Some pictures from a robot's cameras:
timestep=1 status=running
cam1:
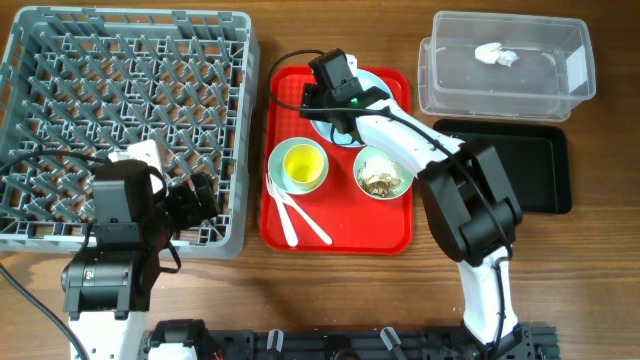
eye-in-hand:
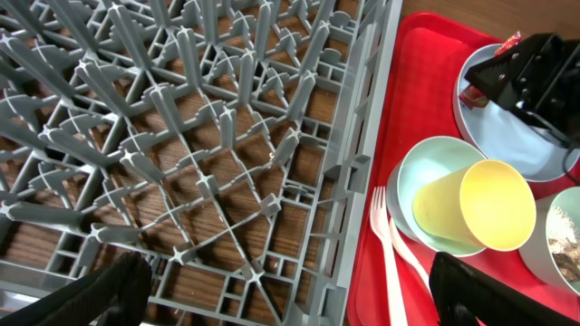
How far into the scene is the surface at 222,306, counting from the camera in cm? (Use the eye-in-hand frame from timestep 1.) Around 26.1 cm
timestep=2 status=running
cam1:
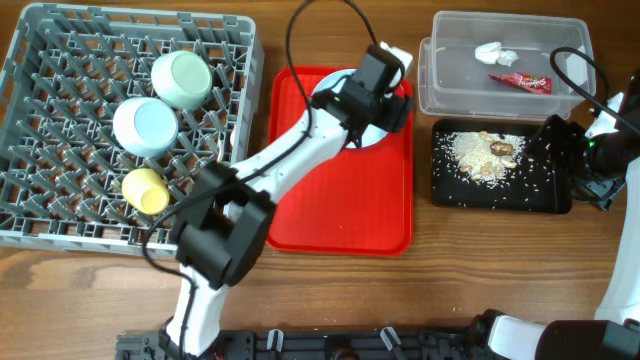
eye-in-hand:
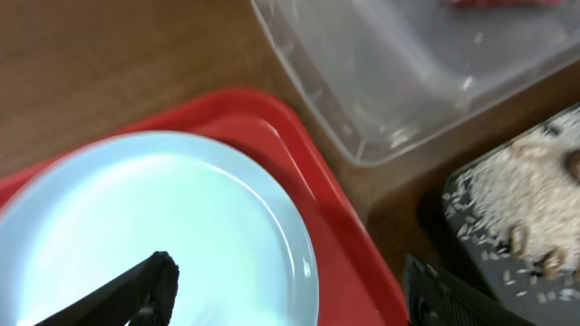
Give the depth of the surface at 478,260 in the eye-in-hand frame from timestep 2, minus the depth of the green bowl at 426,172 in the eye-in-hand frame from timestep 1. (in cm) -13.3 cm
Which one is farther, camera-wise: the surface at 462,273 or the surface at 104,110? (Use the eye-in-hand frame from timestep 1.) The surface at 104,110
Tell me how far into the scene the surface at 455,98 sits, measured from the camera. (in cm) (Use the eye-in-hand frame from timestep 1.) Around 35.8 cm
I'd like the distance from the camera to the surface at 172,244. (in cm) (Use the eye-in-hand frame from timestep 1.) Around 26.9 cm
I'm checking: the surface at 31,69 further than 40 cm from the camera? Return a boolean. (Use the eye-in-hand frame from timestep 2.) False
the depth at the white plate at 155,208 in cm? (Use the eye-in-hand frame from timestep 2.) Around 18.5 cm
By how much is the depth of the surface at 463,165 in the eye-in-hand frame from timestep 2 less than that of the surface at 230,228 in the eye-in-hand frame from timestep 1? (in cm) 4.7 cm
